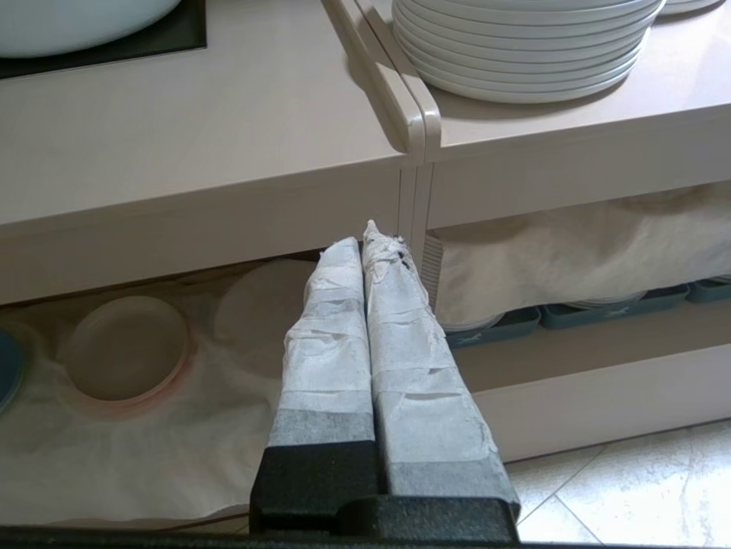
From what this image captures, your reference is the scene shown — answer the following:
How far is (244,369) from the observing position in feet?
2.454

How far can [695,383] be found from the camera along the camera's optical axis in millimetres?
981

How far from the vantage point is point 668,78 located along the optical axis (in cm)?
48.7

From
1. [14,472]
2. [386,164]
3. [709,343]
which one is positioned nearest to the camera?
[386,164]

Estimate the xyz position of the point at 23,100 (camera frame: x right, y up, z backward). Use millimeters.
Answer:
(-368, 188, -492)

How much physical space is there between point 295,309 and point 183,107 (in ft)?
1.354

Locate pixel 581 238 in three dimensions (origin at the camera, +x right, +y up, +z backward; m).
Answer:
(0.308, 0.052, -0.732)

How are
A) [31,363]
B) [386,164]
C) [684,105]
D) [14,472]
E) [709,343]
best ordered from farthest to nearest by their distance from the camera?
[709,343] > [31,363] > [14,472] > [684,105] > [386,164]

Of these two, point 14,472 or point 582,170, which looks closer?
point 582,170

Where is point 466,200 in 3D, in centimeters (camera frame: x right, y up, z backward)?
(9.4, 7.0, -47.6)

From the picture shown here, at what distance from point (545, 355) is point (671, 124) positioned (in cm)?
47.2

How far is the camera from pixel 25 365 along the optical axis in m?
0.741

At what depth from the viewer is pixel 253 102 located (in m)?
0.475

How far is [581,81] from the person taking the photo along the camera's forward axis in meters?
0.438

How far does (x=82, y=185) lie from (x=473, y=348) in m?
0.651

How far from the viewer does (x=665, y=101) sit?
1.512 feet

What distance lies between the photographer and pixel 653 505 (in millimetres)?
1076

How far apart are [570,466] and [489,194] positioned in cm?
87.5

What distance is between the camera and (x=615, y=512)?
106.3cm

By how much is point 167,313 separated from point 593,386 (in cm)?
73.9

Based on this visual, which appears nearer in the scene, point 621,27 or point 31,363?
point 621,27

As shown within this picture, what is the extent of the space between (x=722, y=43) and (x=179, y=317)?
781 millimetres

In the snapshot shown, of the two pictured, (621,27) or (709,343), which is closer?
(621,27)
